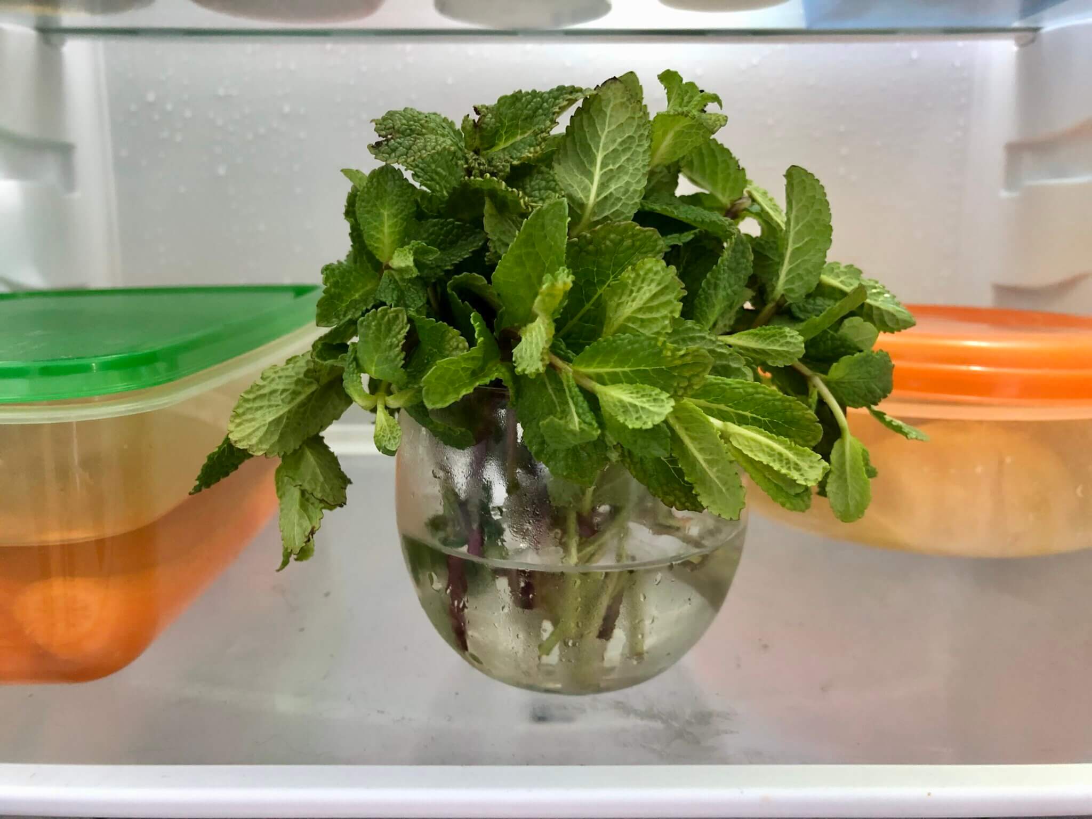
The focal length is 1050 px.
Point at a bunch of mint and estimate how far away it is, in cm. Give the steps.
Position in the image: (587, 311)
Edge pixels: (320, 306), (910, 316)
Size in the image = √((910 - 320)² + (316 - 306)²) = 590 px
True size ≈ 17.1 cm
Depth = focal length · true size / size in the image = 1050 · 17.1 / 590 = 30.4 cm
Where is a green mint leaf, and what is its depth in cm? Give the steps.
Position in the image: (604, 156)
Edge pixels: (592, 226), (618, 80)
Size in the image = √((618 - 592)² + (226 - 80)²) = 148 px
True size ≈ 4.3 cm
Depth = focal length · true size / size in the image = 1050 · 4.3 / 148 = 30.5 cm
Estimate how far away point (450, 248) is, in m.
0.314
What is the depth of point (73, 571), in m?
0.352
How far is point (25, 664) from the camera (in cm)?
36.4
